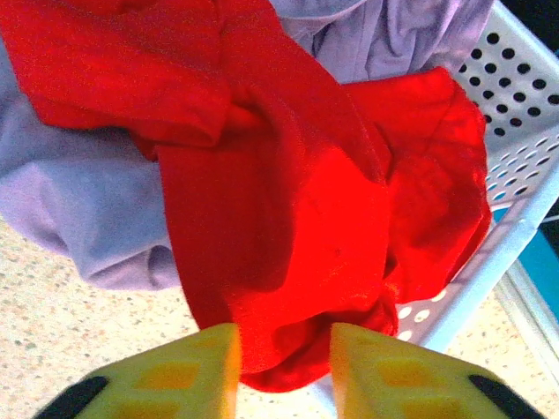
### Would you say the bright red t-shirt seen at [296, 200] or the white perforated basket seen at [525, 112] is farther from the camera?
white perforated basket

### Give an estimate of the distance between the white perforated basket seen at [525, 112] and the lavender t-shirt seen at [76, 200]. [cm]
28.6

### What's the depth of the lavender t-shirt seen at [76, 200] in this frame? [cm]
10.5

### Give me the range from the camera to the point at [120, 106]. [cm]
10.5

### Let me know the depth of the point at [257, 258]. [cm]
10.1

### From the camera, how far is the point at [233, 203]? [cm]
10.5

